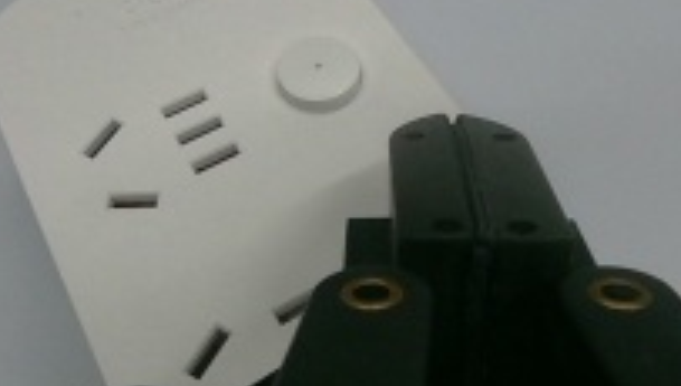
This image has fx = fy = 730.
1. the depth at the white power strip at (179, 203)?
around 11.6 cm
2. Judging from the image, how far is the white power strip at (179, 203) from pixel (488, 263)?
around 5.5 cm
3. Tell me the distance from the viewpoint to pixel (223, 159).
around 12.0 cm
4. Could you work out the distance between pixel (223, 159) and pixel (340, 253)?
around 2.8 cm
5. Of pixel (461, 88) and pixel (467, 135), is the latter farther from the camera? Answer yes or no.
no
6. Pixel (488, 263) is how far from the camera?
around 8.0 cm
